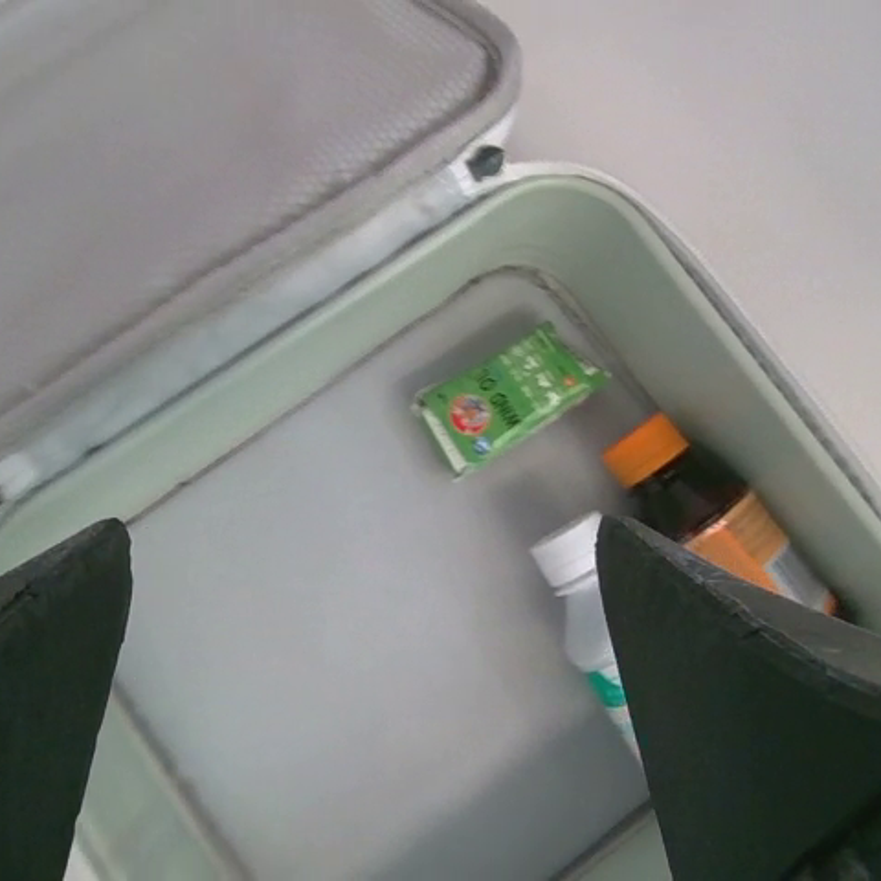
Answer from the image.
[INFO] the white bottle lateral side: right
